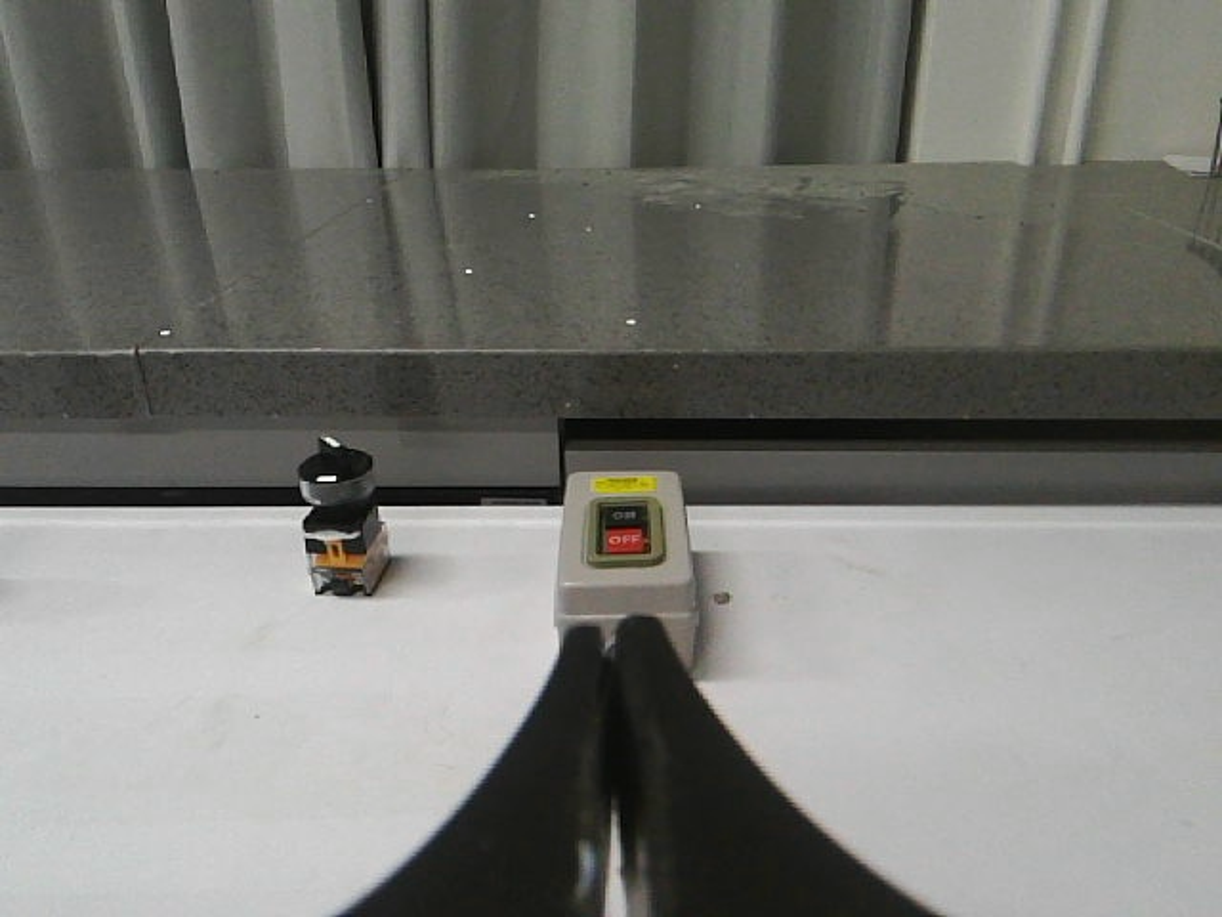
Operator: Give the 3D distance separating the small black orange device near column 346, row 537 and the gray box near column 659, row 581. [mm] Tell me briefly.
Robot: Roughly 157 millimeters in a straight line.
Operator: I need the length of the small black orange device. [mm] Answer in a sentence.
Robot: I'd guess 74 millimeters.
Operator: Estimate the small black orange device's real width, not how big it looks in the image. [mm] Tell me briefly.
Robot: Looks like 33 millimeters.
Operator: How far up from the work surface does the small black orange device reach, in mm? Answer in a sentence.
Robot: It stands 68 millimeters high.
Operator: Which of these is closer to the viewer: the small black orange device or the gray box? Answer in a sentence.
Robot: The gray box is the nearer one.
